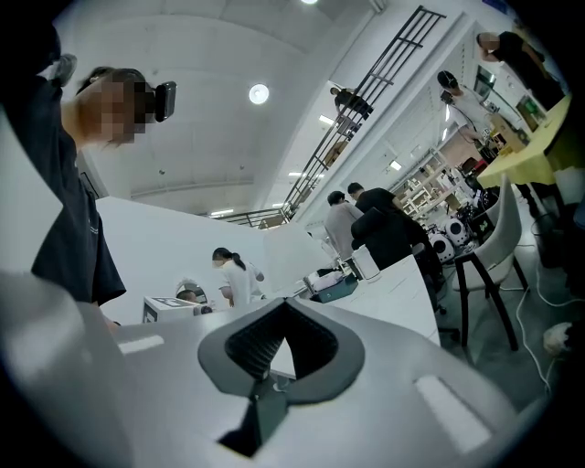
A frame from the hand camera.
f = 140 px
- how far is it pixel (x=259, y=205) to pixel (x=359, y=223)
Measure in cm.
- approx. 576.7 cm
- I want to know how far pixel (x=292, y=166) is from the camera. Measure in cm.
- approx. 516.6 cm
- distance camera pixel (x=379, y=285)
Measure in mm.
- approx. 490 mm
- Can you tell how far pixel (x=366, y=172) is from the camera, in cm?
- approx. 328.9 cm
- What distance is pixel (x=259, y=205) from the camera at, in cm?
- approx. 645.1 cm
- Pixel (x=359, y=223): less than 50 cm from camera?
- no
